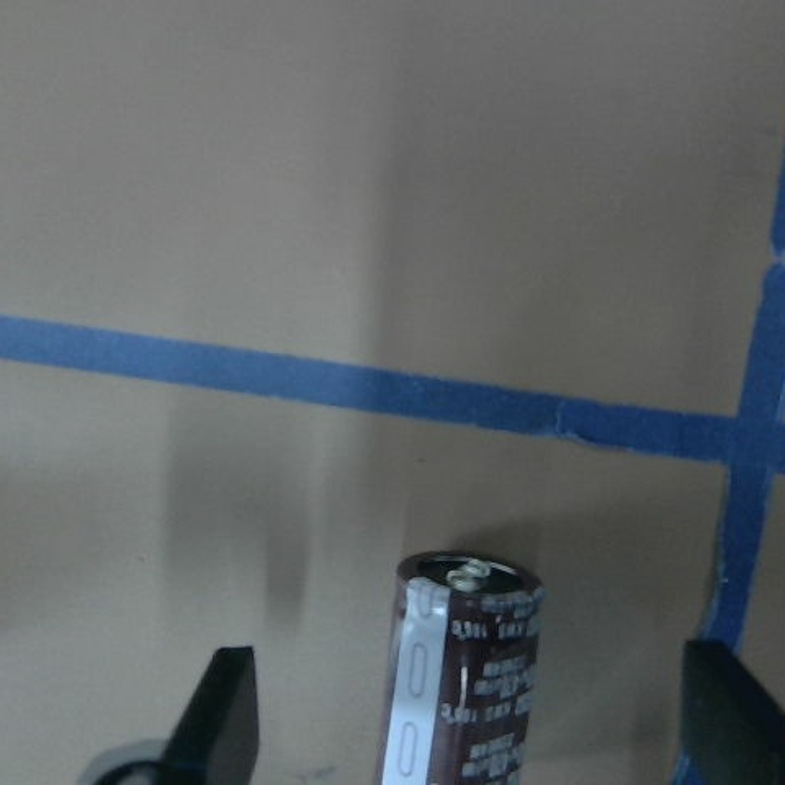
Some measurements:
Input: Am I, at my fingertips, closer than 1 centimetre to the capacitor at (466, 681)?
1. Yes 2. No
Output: 2. No
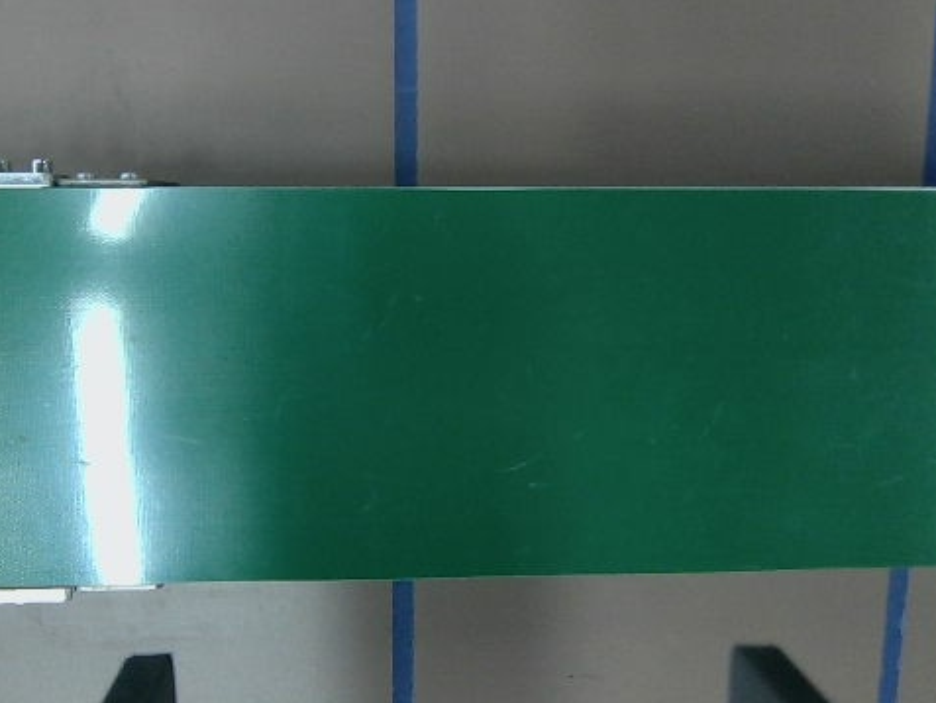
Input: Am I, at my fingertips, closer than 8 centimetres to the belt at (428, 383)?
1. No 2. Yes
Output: 1. No
